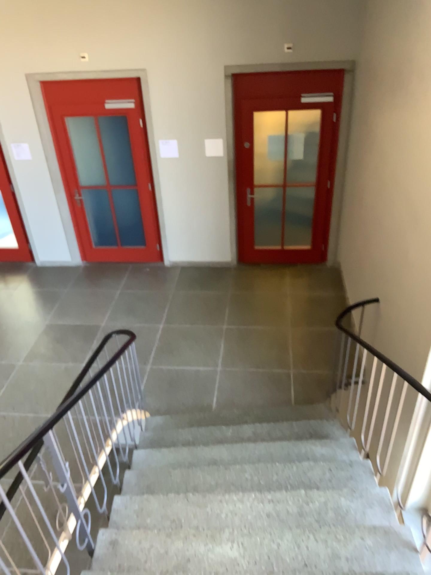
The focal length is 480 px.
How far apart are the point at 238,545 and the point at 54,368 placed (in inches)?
121

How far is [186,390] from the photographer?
15.1 feet

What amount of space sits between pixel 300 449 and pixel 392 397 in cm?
75

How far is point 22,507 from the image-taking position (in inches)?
122

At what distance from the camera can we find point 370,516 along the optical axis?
2650 millimetres

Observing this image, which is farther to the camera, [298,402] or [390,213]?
[298,402]

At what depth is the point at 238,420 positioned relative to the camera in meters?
4.10

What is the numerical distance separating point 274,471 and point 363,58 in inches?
159

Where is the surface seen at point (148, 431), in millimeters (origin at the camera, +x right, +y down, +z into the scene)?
(-545, 1231, 3971)

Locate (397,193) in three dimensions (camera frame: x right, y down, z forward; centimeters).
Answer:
(134, -65, 355)

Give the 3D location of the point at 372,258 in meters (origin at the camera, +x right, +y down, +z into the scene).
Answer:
(1.40, -0.20, 4.27)

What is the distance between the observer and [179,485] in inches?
117

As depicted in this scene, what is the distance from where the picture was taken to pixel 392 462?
347 cm

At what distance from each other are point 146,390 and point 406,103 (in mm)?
3285

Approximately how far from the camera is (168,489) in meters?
2.93

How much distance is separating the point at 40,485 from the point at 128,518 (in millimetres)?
1097

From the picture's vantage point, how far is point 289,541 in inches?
97.7

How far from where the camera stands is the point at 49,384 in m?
4.73

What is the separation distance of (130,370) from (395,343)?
194cm
